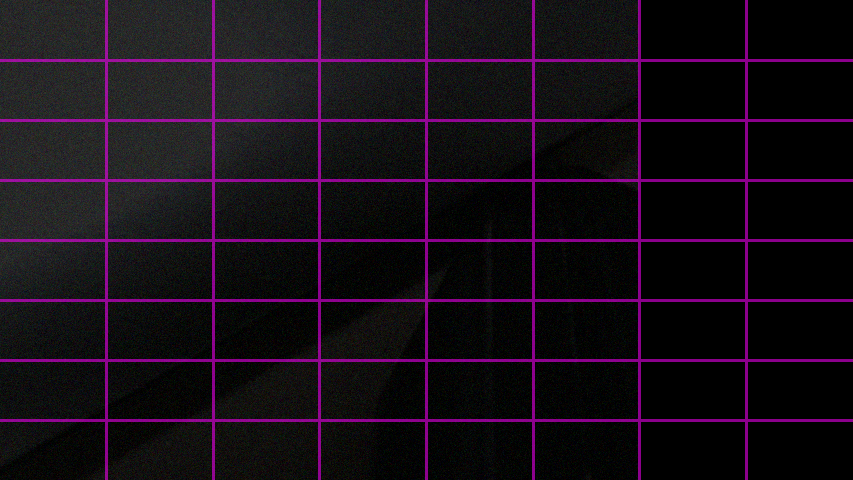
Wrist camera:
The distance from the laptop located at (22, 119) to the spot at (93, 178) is 8 mm.
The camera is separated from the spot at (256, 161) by 84 mm.
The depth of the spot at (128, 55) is 82 mm.
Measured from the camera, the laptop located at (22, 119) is 82 mm away.
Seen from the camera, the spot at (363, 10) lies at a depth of 82 mm.
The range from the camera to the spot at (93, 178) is 83 mm.
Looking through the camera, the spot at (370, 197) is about 86 mm away.
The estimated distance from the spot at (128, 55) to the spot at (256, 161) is 14 mm.
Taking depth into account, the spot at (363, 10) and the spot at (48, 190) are 31 mm apart.
